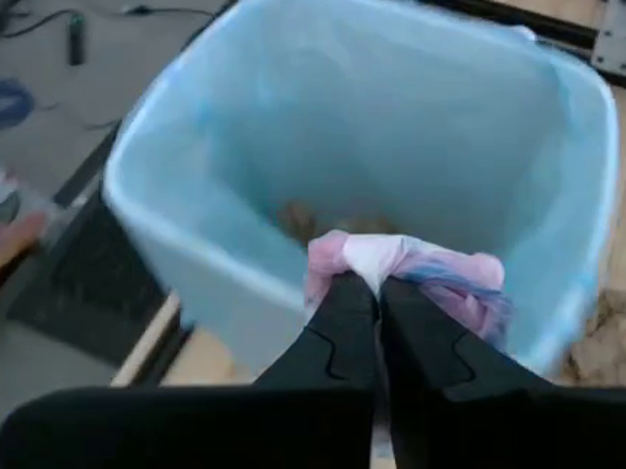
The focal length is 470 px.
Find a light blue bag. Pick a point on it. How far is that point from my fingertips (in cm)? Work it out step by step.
Where the fingertips would meet: at (378, 295), depth: about 11.0 cm
Light blue bag: at (346, 109), depth: about 29.4 cm
Forward = object depth - fingertip depth = 29.4 - 11.0 = 18.4 cm
Right of the fingertips: about -0.3 cm
Down from the fingertips: about -8.4 cm
Total distance = sqrt(forward^2 + right^2 + down^2) = sqrt(18.4^2 + (-0.3)^2 + (-8.4)^2) = 20.2 cm
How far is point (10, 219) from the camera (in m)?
1.106
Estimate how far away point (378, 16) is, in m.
0.255
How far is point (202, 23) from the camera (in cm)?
191.1
